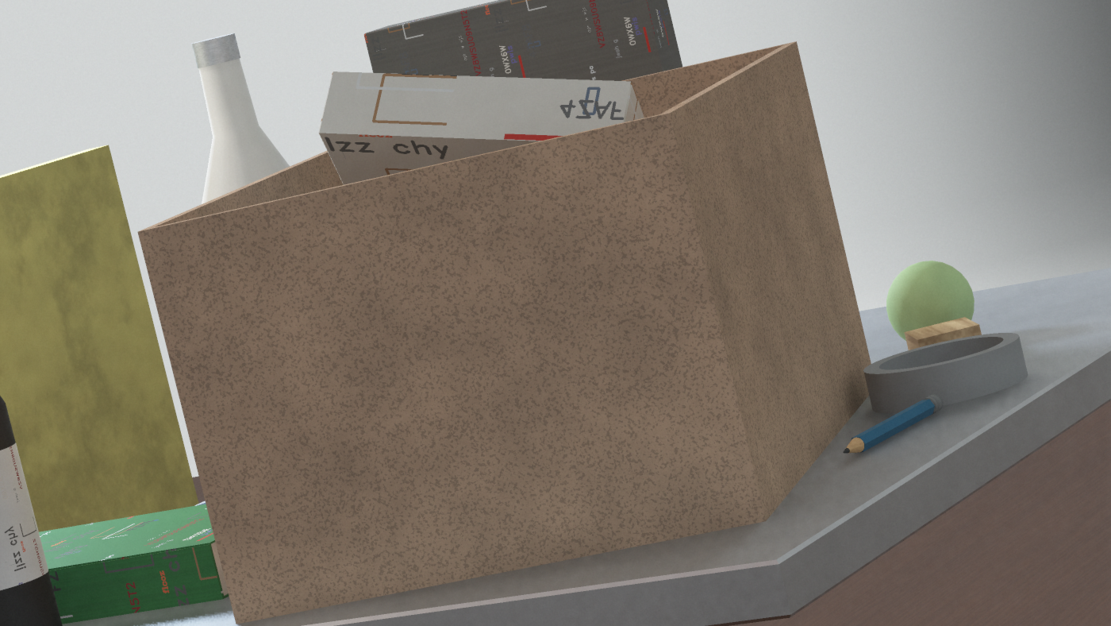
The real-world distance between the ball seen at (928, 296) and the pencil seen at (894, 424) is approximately 1.0 ft.
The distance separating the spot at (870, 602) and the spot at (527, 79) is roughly 9.9 ft.
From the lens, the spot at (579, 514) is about 6.9 ft away.
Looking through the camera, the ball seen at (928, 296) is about 8.3 ft away.
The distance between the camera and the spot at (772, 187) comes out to 7.4 ft.
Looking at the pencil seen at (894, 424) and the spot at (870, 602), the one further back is the spot at (870, 602).
